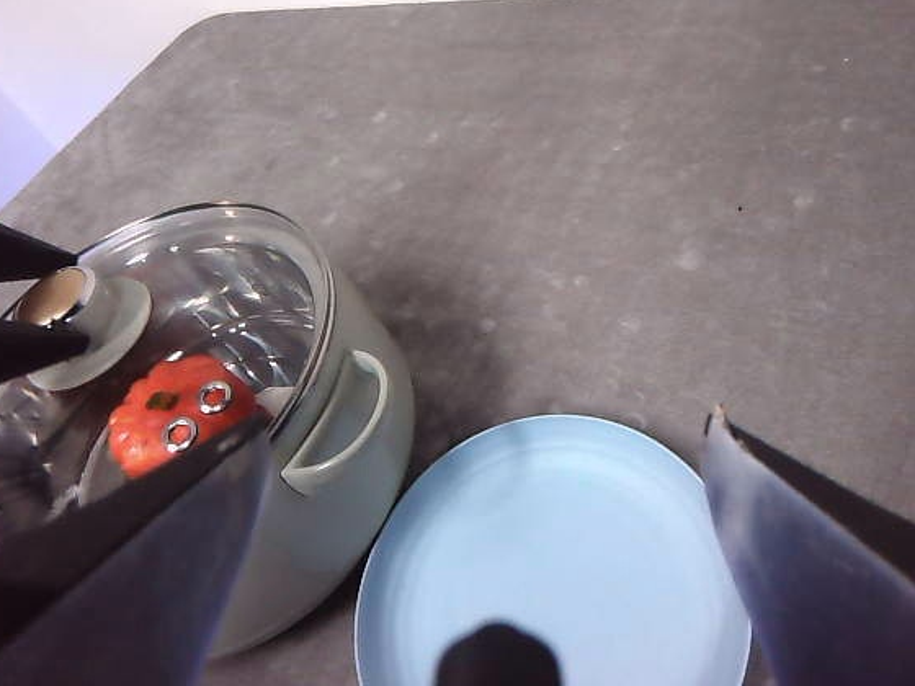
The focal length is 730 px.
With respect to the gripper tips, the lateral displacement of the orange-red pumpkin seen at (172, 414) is seventeen centimetres left.
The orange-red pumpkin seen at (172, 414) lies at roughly forty centimetres from the camera.
